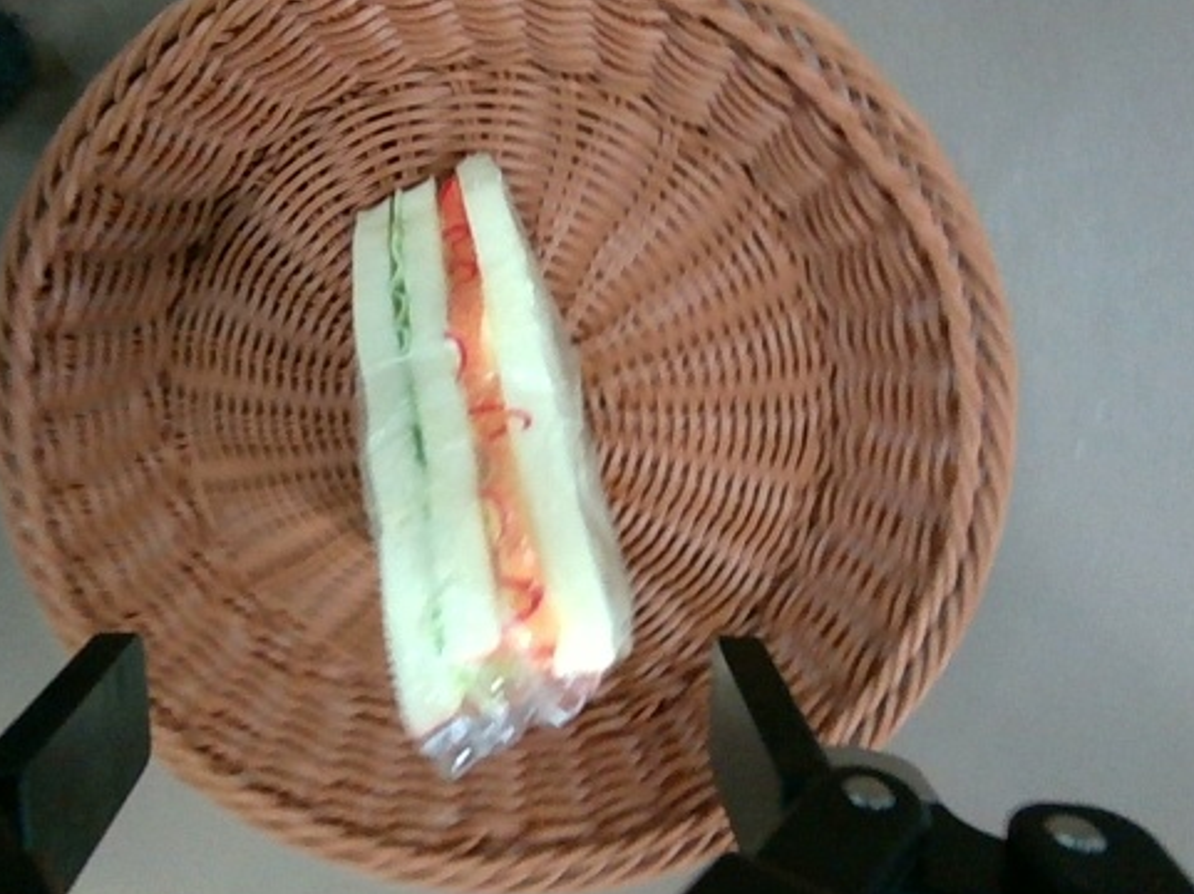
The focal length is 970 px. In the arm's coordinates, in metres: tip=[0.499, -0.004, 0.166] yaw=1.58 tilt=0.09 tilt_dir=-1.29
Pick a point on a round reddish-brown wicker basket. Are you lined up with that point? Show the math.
Round reddish-brown wicker basket: pixel (798, 232)
Where the gripper would land: (472, 535)
Offset right in the picture ~ 0.089 m
Offset up in the picture ~ 0.059 m
Picture right, in the arm's axes = (cos(yaw), sin(yaw)) = (cos(1.58), sin(1.58)) = (-0.009, 1.000)
Picture up, in the arm's axes = (-sin(yaw), cos(yaw)) = (-1.000, -0.009)
Move = offset right * picture right + offset up * picture up = 0.089 * (-0.009, 1.000) + 0.059 * (-1.000, -0.009) = (-0.060, 0.088) m
New position = tip + move = (0.499, -0.004) + (-0.060, 0.088) = (0.439, 0.084) m
Length of the move = sqrt((-0.060)**2 + 0.088**2) = 0.107 m
Lined up (within 0.02 m)? 0.107 >= 0.02, so no
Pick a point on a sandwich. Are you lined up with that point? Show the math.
Sandwich: pixel (475, 470)
Where the gripper would land: (472, 535)
Offset right in the picture ~ 0.000 m
Offset up in the picture ~ 0.011 m
Picture right, in the arm's axes = (cos(yaw), sin(yaw)) = (cos(1.58), sin(1.58)) = (-0.009, 1.000)
Picture up, in the arm's axes = (-sin(yaw), cos(yaw)) = (-1.000, -0.009)
Move = offset right * picture right + offset up * picture up = 0.000 * (-0.009, 1.000) + 0.011 * (-1.000, -0.009) = (-0.011, 0.000) m
New position = tip + move = (0.499, -0.004) + (-0.011, 0.000) = (0.488, -0.004) m
Length of the move = sqrt((-0.011)**2 + 0.000**2) = 0.011 m
Lined up (within 0.02 m)? 0.011 < 0.02, so yes
